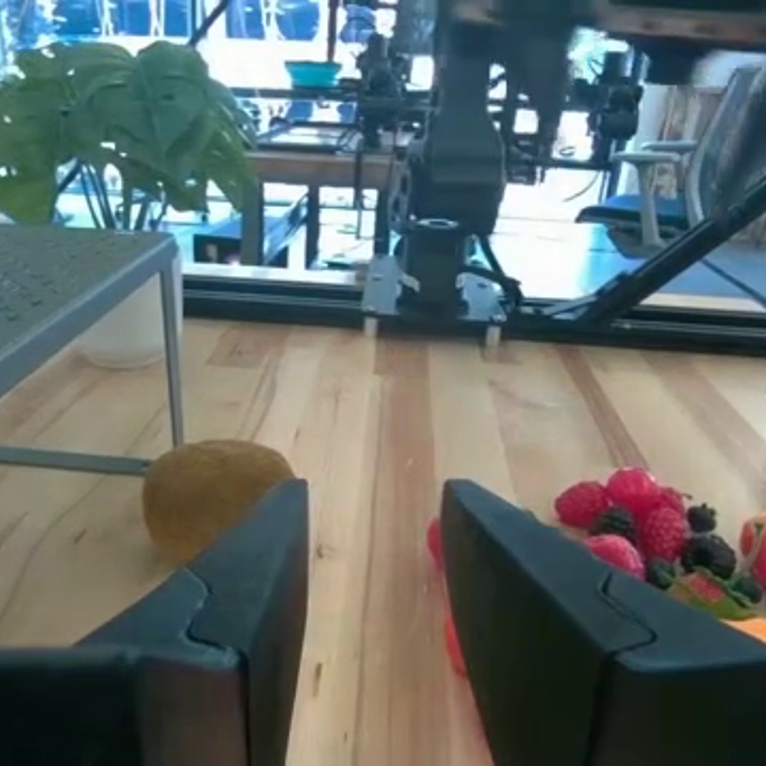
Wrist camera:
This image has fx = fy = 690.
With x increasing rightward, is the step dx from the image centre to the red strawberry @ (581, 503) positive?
yes
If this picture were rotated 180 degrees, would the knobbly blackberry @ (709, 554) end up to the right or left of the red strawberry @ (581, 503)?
left
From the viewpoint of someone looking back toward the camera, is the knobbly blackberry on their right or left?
left
